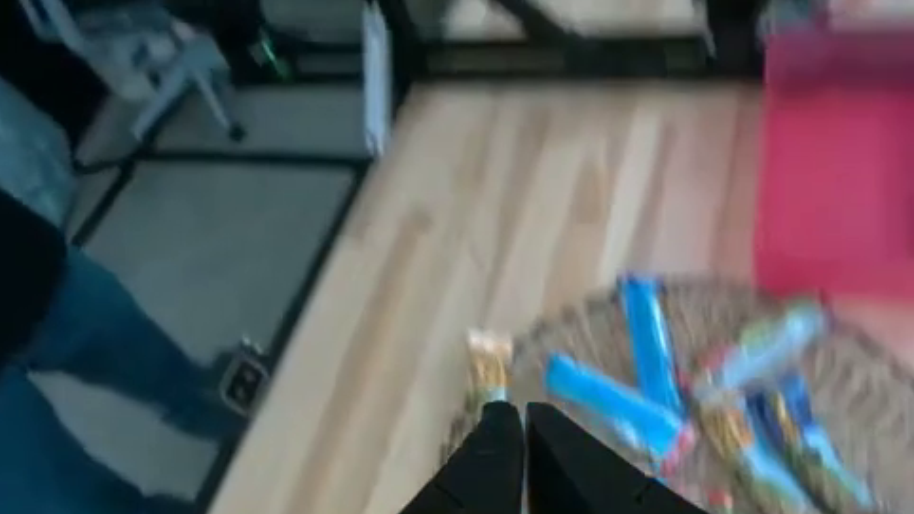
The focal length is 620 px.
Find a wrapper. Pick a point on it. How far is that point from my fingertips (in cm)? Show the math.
Where the fingertips would meet: pixel (533, 434), depth ≈ 10.9 cm
Wrapper: pixel (770, 342), depth ≈ 45.8 cm
Ahead = object depth - fingertip depth = 45.8 - 10.9 = 34.9 cm
Right of the fingertips ≈ 21.2 cm
Down from the fingertips ≈ -0.9 cm
Distance = sqrt(ahead^2 + right^2 + down^2) = sqrt(34.9^2 + 21.2^2 + (-0.9)^2) = 40.8 cm
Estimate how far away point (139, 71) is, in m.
2.505
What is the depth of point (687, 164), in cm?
59.0
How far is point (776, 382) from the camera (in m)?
0.449
